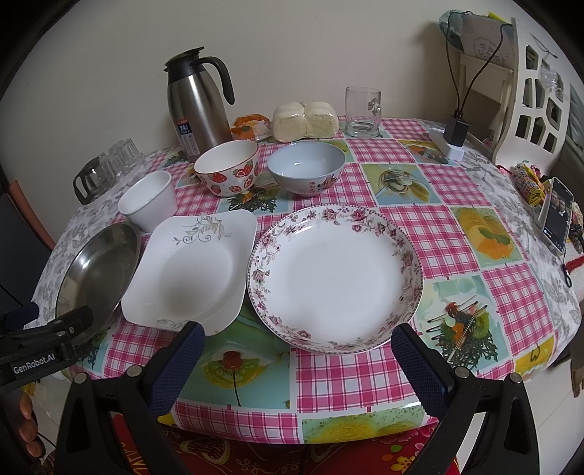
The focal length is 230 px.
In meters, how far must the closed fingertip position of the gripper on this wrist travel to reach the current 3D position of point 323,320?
0.090

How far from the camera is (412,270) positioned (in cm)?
21.5

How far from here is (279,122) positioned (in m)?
0.411

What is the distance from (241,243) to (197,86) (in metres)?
0.379

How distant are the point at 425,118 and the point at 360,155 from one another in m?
0.438

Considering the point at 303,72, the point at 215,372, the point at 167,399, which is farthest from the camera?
the point at 303,72

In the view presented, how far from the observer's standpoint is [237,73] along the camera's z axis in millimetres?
455

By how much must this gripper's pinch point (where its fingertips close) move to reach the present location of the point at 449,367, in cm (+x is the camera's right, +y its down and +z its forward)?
(5.7, 0.5, -6.6)

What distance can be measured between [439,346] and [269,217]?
0.880 feet

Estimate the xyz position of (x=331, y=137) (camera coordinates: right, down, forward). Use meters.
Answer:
(0.081, -0.273, 0.456)

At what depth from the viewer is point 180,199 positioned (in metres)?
0.377

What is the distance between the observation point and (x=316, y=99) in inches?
21.02

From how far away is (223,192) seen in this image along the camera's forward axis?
1.103 ft

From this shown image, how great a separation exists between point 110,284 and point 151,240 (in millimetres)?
116

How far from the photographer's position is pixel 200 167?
0.336 m

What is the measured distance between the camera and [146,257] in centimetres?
26.4

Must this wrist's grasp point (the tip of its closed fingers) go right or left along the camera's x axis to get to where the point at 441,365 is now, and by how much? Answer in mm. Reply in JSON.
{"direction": "right", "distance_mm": 54}

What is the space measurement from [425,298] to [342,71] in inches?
24.46

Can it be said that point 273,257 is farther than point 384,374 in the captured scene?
Yes

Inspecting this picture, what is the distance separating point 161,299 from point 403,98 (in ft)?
2.603

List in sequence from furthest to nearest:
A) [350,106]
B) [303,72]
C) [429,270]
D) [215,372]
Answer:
[303,72] → [350,106] → [429,270] → [215,372]

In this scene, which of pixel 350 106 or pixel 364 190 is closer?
pixel 364 190

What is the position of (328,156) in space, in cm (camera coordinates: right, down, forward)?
(5.2, -16.1, 33.0)

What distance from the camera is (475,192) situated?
31.2 centimetres

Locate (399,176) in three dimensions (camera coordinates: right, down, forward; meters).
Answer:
(0.182, -0.142, 0.346)

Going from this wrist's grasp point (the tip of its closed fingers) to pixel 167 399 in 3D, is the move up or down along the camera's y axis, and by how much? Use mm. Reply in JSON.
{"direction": "down", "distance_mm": 17}

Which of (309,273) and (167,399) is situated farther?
(309,273)
